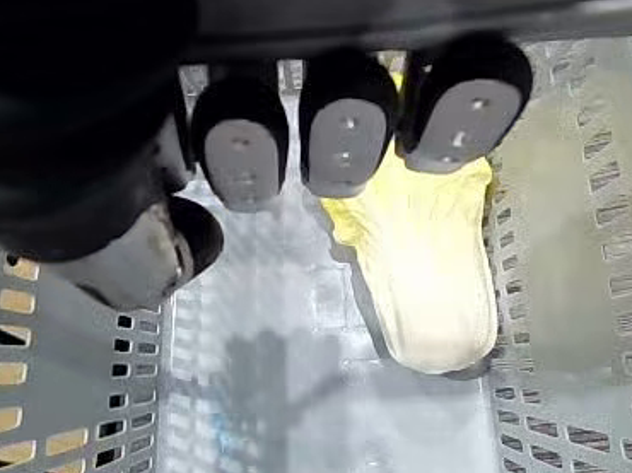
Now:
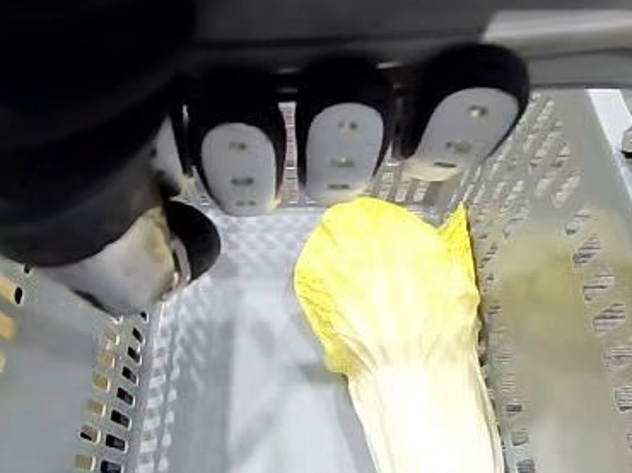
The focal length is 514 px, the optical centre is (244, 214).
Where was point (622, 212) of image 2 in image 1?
hidden
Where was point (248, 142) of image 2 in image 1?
on the gripper
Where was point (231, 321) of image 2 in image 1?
hidden
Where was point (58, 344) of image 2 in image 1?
hidden
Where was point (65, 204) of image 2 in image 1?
on the gripper
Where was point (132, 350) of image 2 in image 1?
hidden
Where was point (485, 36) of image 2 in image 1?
on the gripper
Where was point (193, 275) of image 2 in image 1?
on the gripper
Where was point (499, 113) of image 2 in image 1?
on the gripper
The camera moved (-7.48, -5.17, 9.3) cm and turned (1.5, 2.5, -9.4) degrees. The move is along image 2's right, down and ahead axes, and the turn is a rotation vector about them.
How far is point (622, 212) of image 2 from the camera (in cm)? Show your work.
In image 1: hidden, so can't triangulate
Depth by eye ≈ 16.4 cm
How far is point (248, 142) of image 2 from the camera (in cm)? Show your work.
In image 1: it moves with the camera, so can't triangulate
Depth by eye ≈ 8.2 cm
